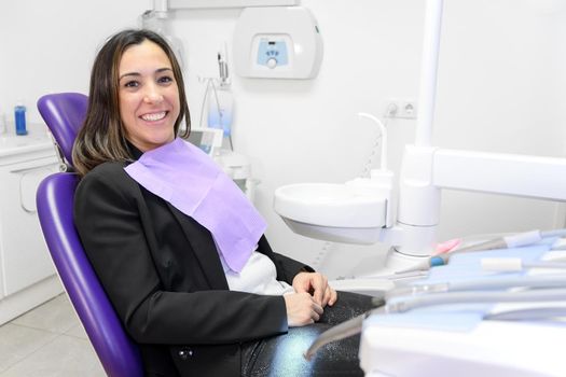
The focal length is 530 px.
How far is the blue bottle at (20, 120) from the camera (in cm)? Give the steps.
Edge pixels: (19, 104), (21, 135)
Actual size ≈ 14.4 cm
Apparent size = sqrt((21 - 19)^2 + (135 - 104)^2) = 31 px
Depth = focal length * actual size / apparent size = 530 * 14.4 / 31 = 246.2 cm
